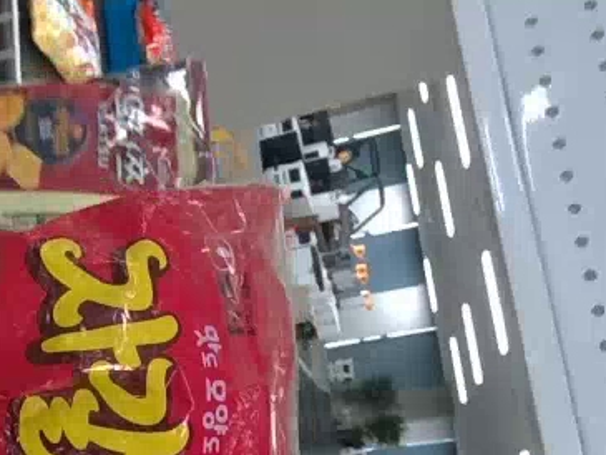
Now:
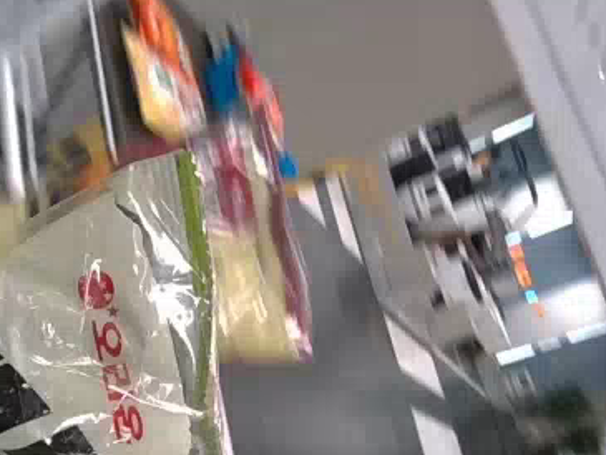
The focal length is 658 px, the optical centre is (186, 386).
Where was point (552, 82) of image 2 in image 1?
[506, 108]
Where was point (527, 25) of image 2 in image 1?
[490, 42]
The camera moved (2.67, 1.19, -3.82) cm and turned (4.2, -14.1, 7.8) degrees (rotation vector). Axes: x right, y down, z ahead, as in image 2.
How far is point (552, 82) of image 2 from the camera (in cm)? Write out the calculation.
Match in image 1: (506, 108)
Lens distortion: small
With the camera's turn undone = (506, 108) rotated by (-4.2, 14.1, -7.8) degrees = (676, 67)
Shift in x = 676 - 552 = 124 px
Pixels from centre = 676 - 186 = 490 px
Depth = (focal length * move right - pixels from centre * move ahead) / shift = (658 * 2.67 - 490 * (-3.82)) / 124 = (1756.86 - (-1871.8)) / 124 = 3628.66 / 124 = 29.3 cm
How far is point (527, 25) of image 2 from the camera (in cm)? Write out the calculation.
Match in image 1: (490, 42)
Lens distortion: too large to triangulate
Depth ≈ 30.7 cm
